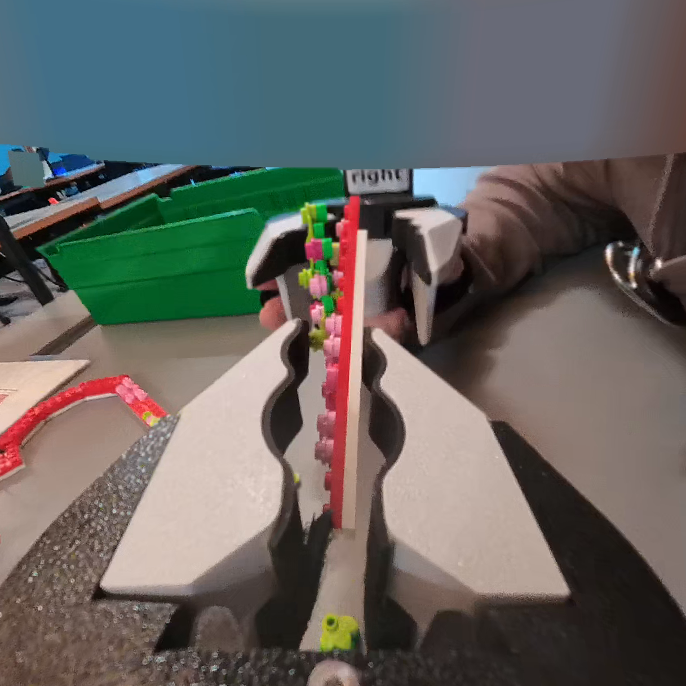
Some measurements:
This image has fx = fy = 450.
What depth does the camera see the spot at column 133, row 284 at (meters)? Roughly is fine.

I'd say 0.48 meters.

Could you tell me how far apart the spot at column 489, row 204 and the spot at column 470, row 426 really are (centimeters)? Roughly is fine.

About 29 centimeters apart.

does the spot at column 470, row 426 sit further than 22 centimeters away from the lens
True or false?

false

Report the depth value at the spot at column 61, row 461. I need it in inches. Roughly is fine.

The depth is 12 inches.

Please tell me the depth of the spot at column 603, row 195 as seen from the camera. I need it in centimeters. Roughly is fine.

That's 33 centimeters.

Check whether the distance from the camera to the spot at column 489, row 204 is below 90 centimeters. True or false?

true

